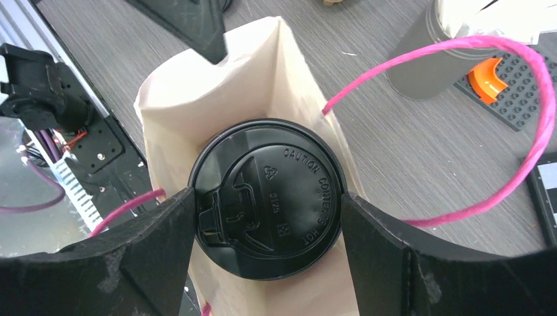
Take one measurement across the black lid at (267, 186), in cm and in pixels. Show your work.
Real size ≈ 8.3 cm
Edge pixels: (259, 119), (278, 278)
Size in pixels = sqrt((278 - 259)^2 + (278 - 119)^2) = 160 px
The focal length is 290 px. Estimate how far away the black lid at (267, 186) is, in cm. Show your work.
Depth = focal length * real size / size in pixels = 290 * 8.3 / 160 = 15.0 cm
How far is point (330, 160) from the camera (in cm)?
14.6
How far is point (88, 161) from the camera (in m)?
0.455
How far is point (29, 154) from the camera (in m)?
0.466
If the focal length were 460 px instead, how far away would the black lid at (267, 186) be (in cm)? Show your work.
Depth = focal length * real size / size in pixels = 460 * 8.3 / 160 = 23.9 cm
